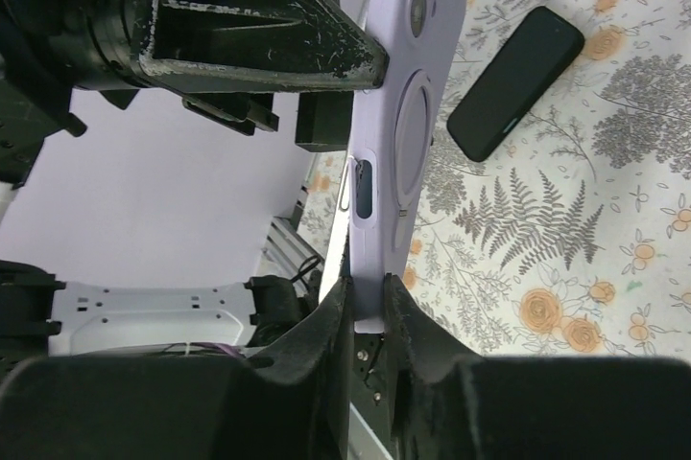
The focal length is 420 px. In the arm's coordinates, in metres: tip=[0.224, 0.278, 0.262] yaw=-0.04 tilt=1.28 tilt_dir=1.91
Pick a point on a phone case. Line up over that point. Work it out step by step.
Phone case: at (414, 26)
Where the gripper would land: (644, 305)
Offset right in the image ≈ 0.026 m, ignoring height (the point only appears left of the landing spot because of the viewpoint)
Offset up in the image ≈ 0.091 m
Image right, in the arm's axes = (cos(yaw), sin(yaw)) = (cos(-0.04), sin(-0.04)) = (0.999, -0.040)
Image up, in the arm's axes = (-sin(yaw), cos(yaw)) = (0.040, 0.999)
Move = offset right × image right + offset up × image up = 0.026 × (0.999, -0.040) + 0.091 × (0.040, 0.999) = (0.030, 0.090) m
Target = tip + move = (0.224, 0.278) + (0.030, 0.090) = (0.254, 0.368) m
Length of the move = √(0.030² + 0.090²) = 0.095 m
Lined up already (within 0.02 m)? 0.095 ≥ 0.02, so no
